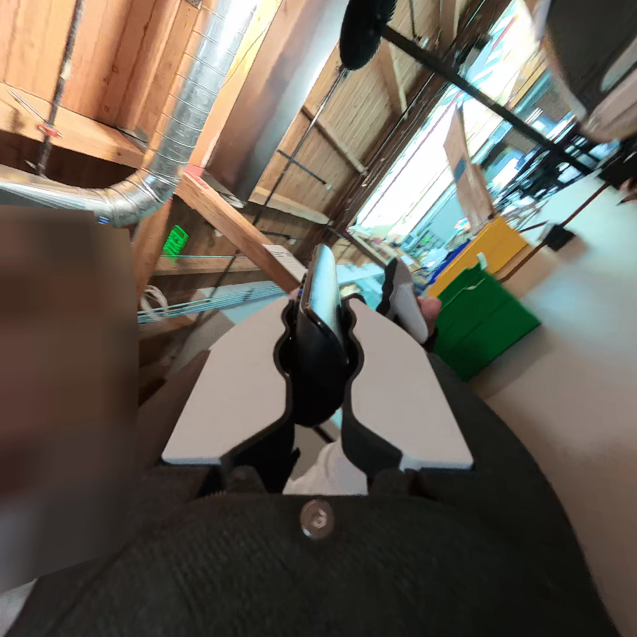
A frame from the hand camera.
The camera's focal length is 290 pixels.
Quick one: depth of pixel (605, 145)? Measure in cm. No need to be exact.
332
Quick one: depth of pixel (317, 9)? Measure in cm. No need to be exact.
201
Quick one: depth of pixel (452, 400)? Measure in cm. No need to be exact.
8
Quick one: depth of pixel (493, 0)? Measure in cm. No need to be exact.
476
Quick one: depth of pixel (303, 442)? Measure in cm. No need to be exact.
451
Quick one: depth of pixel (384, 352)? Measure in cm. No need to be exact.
10
